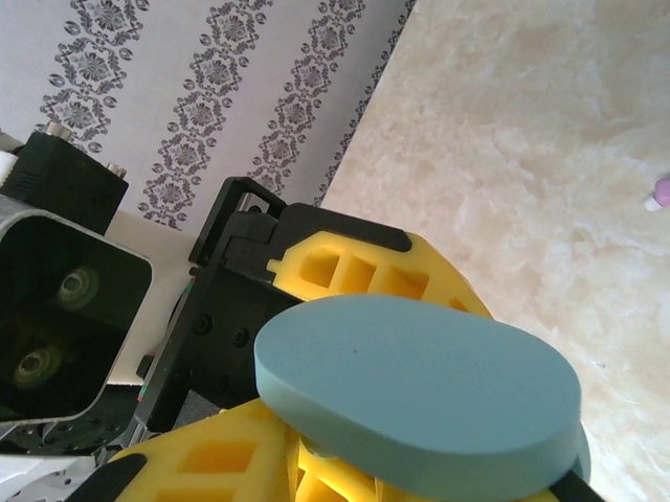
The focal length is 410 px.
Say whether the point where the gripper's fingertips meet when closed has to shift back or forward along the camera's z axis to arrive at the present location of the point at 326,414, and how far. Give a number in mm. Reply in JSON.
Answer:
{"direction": "back", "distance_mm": 32}

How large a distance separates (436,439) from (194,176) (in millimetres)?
603

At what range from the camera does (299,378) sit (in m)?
0.067

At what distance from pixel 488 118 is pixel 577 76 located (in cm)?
9.2

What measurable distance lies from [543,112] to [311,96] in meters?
0.352

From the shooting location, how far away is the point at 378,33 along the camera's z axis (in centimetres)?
65.1

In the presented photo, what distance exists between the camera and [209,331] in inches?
4.92

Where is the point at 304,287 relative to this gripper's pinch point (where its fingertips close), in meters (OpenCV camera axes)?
(-0.009, -0.027, 0.018)

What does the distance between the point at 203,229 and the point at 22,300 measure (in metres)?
0.066

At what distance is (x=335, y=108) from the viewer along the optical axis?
0.670 metres

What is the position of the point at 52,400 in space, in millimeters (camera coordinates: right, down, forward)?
(-61, 31, 88)

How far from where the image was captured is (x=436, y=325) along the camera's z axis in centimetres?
7.6

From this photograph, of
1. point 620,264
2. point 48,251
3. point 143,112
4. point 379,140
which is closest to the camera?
point 48,251

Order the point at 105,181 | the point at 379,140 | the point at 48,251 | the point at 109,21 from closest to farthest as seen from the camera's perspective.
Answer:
the point at 48,251 < the point at 105,181 < the point at 109,21 < the point at 379,140

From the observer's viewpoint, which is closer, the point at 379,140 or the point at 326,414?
the point at 326,414

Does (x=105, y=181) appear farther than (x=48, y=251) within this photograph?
Yes

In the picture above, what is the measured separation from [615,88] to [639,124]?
4.4 cm

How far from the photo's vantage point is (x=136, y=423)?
0.125 meters

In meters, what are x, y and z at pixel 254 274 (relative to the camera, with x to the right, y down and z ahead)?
(-0.023, 0.005, 0.118)

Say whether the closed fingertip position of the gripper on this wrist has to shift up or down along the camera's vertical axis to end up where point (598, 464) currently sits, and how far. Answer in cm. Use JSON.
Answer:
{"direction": "down", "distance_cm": 12.9}

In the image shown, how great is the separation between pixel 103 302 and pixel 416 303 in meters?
0.070

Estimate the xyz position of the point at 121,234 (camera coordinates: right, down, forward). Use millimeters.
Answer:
(-60, -6, 116)

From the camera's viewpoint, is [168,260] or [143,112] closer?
[168,260]

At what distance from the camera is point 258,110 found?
60.4 cm

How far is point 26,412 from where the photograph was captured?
0.084 meters

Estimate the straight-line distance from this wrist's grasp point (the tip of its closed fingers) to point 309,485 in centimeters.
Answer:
2.1

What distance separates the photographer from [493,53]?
0.469 metres
